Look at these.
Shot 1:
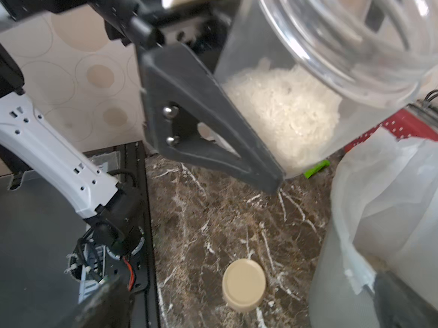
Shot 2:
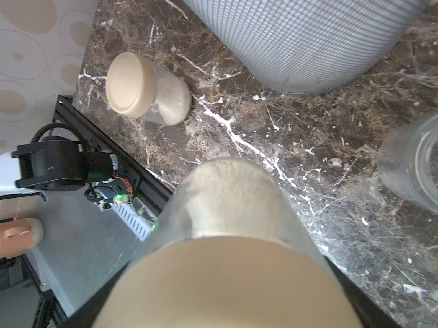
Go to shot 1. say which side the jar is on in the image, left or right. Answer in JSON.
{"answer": "right"}
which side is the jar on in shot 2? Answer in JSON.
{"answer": "left"}
